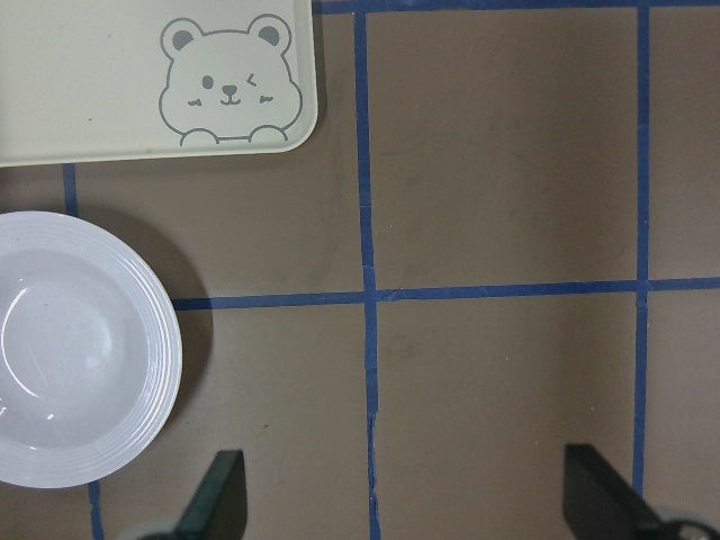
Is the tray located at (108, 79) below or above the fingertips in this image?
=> Above.
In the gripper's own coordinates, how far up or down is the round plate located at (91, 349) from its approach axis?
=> 4.1 cm down.
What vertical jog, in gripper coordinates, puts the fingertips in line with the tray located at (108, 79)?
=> 18.3 cm up.
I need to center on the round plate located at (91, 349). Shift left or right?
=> Left.
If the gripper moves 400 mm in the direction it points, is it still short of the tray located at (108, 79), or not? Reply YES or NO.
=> NO.
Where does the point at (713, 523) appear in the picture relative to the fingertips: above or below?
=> Below.
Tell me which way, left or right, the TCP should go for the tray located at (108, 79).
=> Left.
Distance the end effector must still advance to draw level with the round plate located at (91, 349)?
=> About 28.2 cm.
